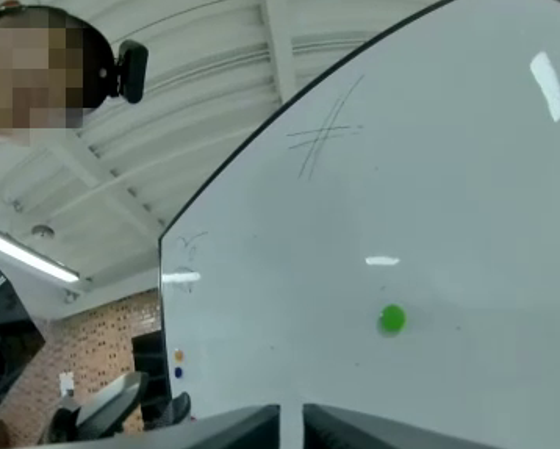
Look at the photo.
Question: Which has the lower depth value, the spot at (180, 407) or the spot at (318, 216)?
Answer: spot at (180, 407)

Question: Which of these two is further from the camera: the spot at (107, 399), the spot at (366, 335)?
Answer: spot at (366, 335)

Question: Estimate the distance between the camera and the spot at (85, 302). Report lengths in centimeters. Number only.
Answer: 269.3

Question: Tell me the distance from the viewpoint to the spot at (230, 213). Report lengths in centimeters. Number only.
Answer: 53.4

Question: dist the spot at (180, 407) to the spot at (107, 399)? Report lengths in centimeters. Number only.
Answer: 6.8

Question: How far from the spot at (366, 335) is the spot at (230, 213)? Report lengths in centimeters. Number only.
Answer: 38.6

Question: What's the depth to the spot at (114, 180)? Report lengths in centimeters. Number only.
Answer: 164.9

